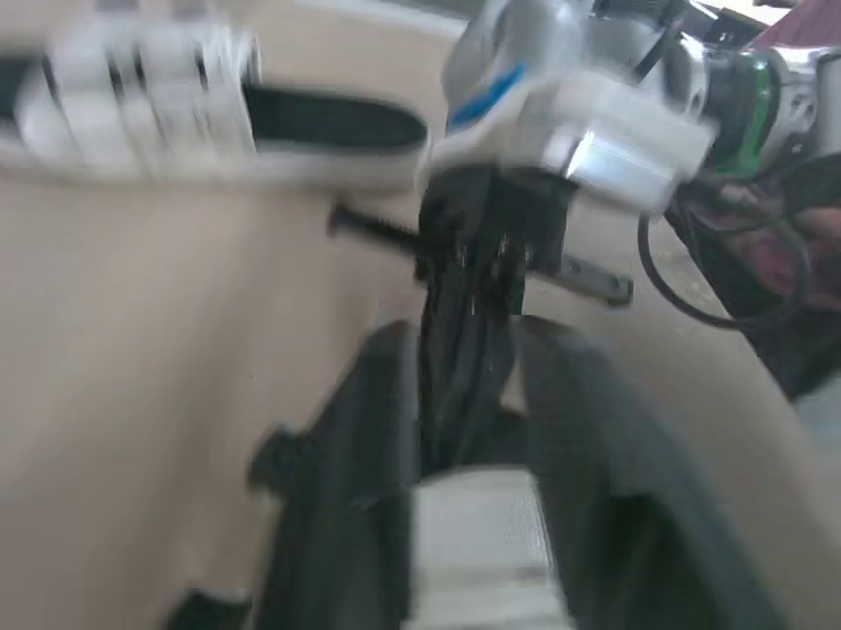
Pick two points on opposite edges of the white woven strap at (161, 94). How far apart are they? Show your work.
Real size ≈ 10.1 cm
Edge pixels: (29, 88), (242, 99)
Apparent size = √((242 - 29)² + (99 - 88)²) = 213 px
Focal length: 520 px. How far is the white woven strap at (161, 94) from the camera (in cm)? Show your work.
Depth = focal length × real size / apparent size = 520 × 10.1 / 213 = 24.7 cm
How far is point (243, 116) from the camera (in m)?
0.261
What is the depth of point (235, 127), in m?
0.259
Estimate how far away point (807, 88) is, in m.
0.248
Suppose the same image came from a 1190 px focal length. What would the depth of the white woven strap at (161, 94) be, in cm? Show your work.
Depth = focal length × real size / apparent size = 1190 × 10.1 / 213 = 56.4 cm
